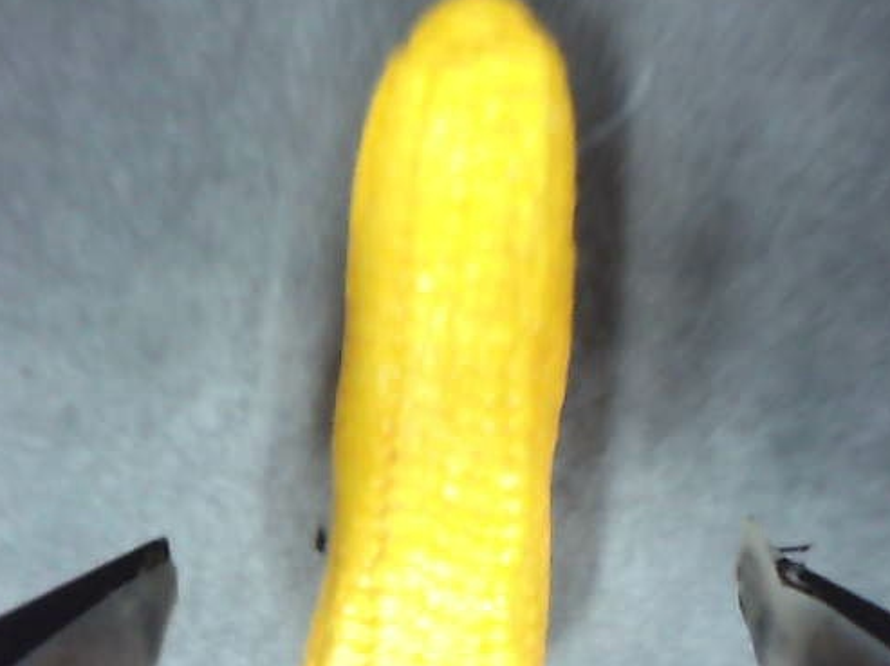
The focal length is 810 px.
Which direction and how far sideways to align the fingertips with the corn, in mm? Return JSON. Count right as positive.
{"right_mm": -3}
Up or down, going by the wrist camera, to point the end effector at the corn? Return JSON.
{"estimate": "up"}
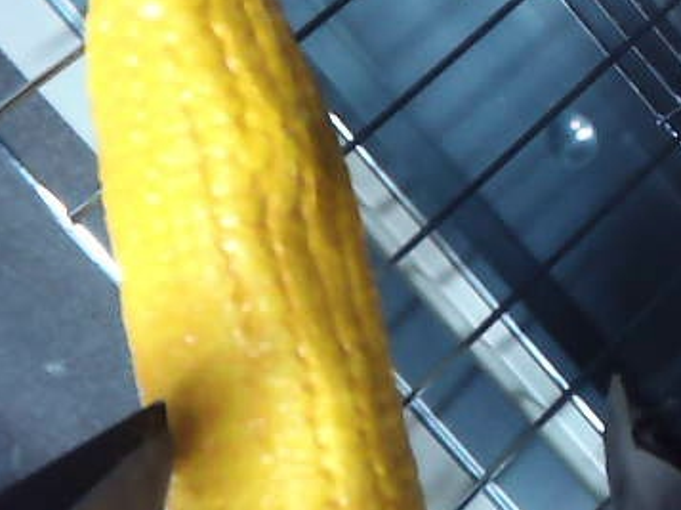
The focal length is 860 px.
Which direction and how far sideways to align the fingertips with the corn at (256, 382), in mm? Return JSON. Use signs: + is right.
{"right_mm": -19}
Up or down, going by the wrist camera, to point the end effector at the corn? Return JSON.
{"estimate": "up"}
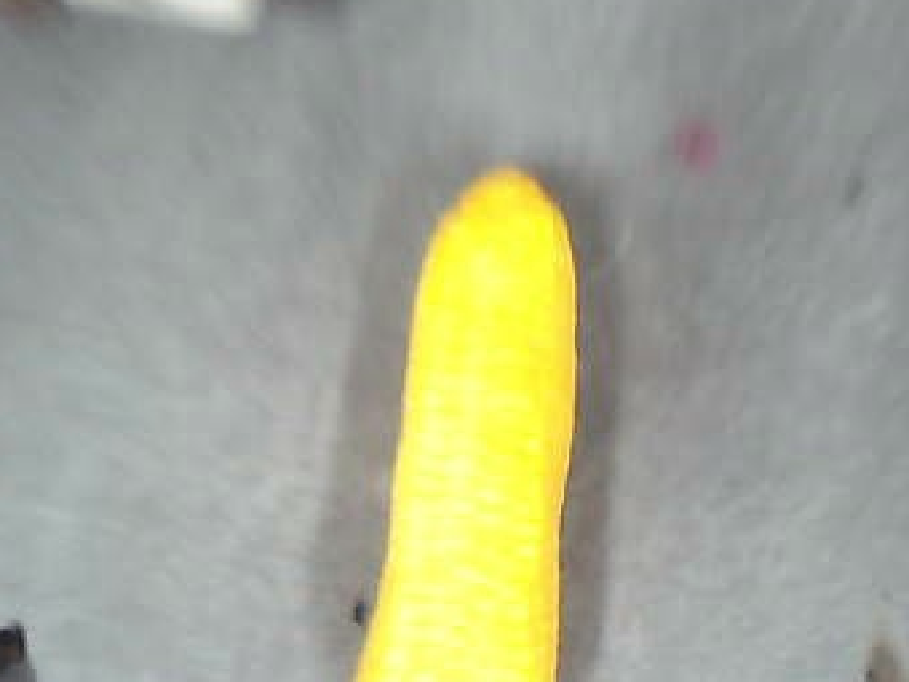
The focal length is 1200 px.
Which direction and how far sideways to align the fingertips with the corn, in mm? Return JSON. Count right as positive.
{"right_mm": 2}
